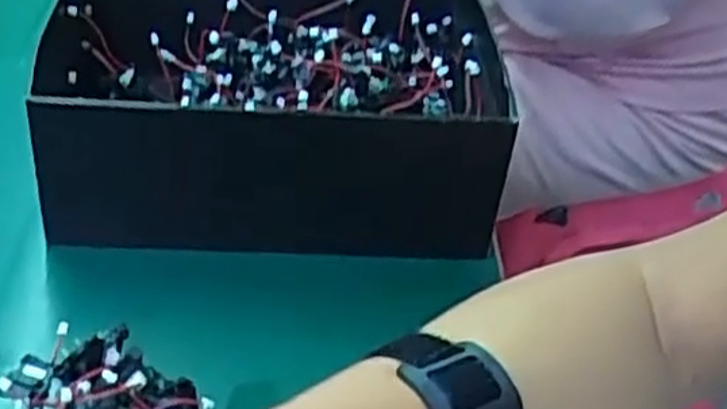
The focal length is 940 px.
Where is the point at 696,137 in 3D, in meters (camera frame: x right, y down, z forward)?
(0.321, -0.065, 0.951)

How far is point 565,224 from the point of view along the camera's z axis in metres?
1.033

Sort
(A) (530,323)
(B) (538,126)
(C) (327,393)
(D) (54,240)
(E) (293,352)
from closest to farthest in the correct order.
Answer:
1. (C) (327,393)
2. (A) (530,323)
3. (E) (293,352)
4. (D) (54,240)
5. (B) (538,126)

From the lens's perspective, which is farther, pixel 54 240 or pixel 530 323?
pixel 54 240

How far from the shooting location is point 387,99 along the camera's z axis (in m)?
0.522

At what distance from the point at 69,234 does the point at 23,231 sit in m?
0.024

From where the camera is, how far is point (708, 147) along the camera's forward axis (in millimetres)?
973

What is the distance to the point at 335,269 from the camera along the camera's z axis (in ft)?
1.582

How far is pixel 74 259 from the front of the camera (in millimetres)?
475

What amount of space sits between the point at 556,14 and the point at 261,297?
1.411 feet

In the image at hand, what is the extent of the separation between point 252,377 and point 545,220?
0.653 meters

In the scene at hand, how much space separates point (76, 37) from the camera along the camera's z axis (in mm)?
549

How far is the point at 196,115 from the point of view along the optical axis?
427 mm

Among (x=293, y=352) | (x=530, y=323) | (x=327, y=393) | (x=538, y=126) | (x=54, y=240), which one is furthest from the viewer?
(x=538, y=126)

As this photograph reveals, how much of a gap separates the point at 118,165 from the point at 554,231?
666 mm

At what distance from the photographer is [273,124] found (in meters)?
0.438

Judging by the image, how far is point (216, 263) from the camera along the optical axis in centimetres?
47.3

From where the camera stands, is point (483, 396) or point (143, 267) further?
point (143, 267)

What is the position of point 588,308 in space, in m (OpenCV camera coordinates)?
(0.085, 0.040, 0.368)

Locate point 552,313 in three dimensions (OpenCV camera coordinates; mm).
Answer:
(71, 42, 362)

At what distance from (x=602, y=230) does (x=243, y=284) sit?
2.184 ft

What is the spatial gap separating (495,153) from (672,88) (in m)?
0.501

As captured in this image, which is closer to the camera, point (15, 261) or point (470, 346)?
point (470, 346)
